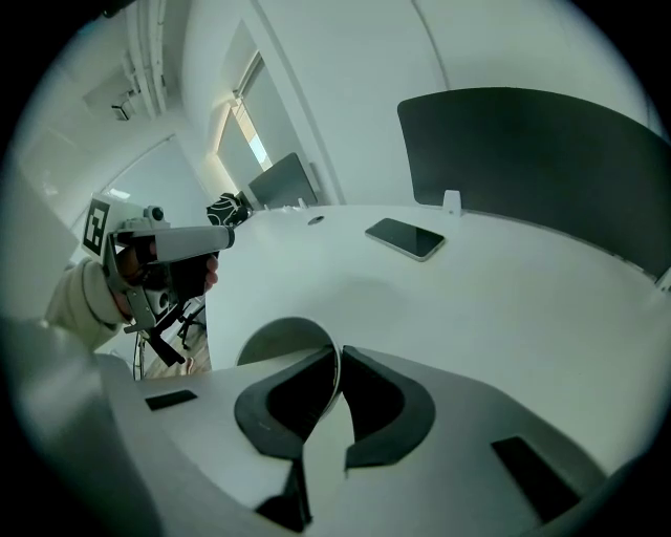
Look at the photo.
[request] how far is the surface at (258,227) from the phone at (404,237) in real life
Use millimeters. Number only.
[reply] 851
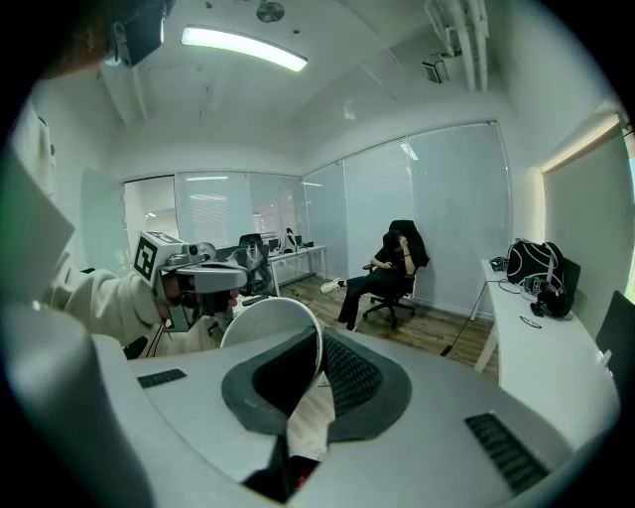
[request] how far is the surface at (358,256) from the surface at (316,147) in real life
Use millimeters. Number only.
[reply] 2329
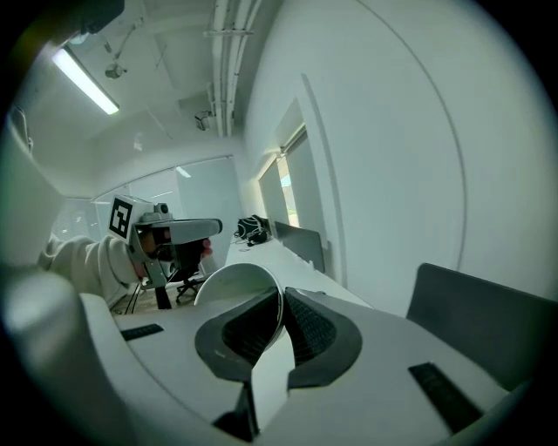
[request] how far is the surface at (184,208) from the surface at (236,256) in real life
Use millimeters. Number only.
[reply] 1840
